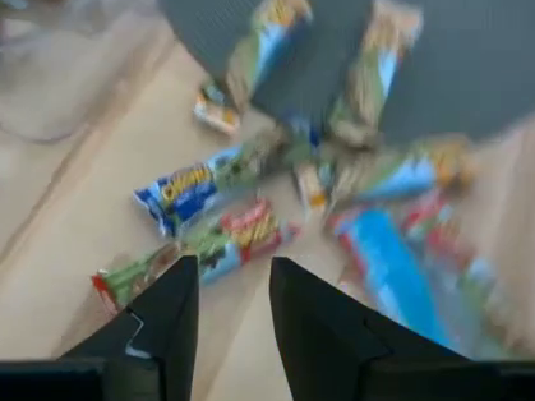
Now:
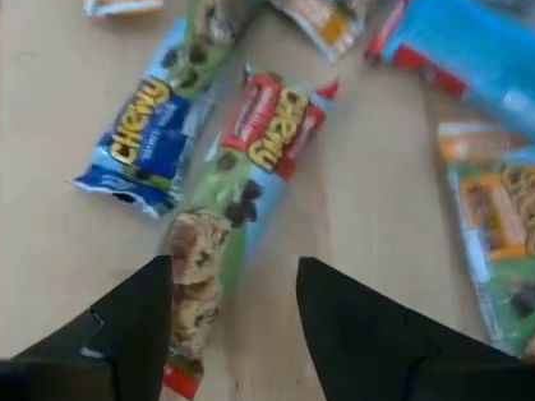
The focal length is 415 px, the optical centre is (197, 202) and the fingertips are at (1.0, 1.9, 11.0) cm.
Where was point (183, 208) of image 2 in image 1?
[180, 239]
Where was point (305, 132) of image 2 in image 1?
[266, 242]
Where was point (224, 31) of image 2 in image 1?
[256, 166]
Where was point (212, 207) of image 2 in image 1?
[195, 248]
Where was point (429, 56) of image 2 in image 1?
[355, 245]
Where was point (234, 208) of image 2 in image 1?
[206, 255]
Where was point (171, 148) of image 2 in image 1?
[193, 206]
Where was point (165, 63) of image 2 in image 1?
[217, 162]
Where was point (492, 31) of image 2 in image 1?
[394, 251]
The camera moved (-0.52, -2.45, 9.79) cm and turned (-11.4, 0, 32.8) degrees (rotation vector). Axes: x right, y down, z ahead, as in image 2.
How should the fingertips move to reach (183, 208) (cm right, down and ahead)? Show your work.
Same point in image 1: (180, 239)
Lens distortion: small
With the camera's turn undone = (180, 239) rotated by (11.4, 0, -32.8) degrees = (180, 164)
Shift in y = 164 - 208 = -44 px
Pixels from centre = 164 - 202 = -38 px
Depth = (focal length · move down - pixels from centre · move ahead) / shift = (415 · (-2.45) - (-38) · 9.79) / (-44) = (-1016.75 - (-372.02)) / (-44) = -644.73 / (-44) = 14.7 cm
Right of the camera = (x - centre x) · depth / focal length = (183 - 197) · 14.7 / 415 = -0.5 cm
Down from the camera = (y - centre y) · depth / focal length = (208 - 202) · 14.7 / 415 = 0.2 cm
From the fingertips = (right, down, depth) - fingertips = (-0.5, 0.2, 14.7) - (1.0, 1.9, 11.0) = (-1.5, -1.7, 3.7) cm
If I closed now, would that point be between the fingertips? no
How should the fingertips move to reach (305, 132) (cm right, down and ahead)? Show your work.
Same point in image 1: (266, 242)
Lens distortion: small
With the camera's turn undone = (266, 242) rotated by (11.4, 0, -32.8) degrees = (254, 119)
Shift in x = 254 - 305 = -51 px
Pixels from centre = 254 - 197 = 57 px
Depth = (focal length · move right - pixels from centre · move ahead) / shift = (415 · (-0.52) - 57 · 9.79) / (-51) = (-215.8 - 558.03) / (-51) = -773.83 / (-51) = 15.2 cm
Right of the camera = (x - centre x) · depth / focal length = (305 - 197) · 15.2 / 415 = 4.0 cm
Down from the camera = (y - centre y) · depth / focal length = (132 - 202) · 15.2 / 415 = -2.6 cm
From the fingertips = (right, down, depth) - fingertips = (4.0, -2.6, 15.2) - (1.0, 1.9, 11.0) = (3.0, -4.5, 4.2) cm
If I closed now, would that point be between the fingertips? no
